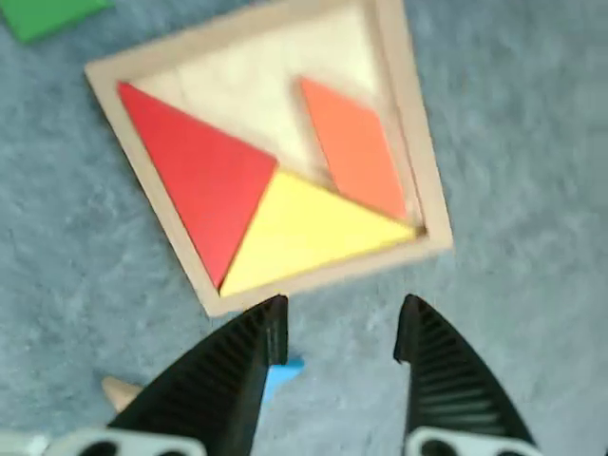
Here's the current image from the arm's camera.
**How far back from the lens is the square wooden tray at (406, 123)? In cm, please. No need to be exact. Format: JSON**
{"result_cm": 17}

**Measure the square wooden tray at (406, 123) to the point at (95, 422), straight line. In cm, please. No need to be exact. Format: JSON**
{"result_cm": 23}

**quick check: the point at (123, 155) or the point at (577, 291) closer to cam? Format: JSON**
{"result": "point at (123, 155)"}

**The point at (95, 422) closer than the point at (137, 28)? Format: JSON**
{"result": false}

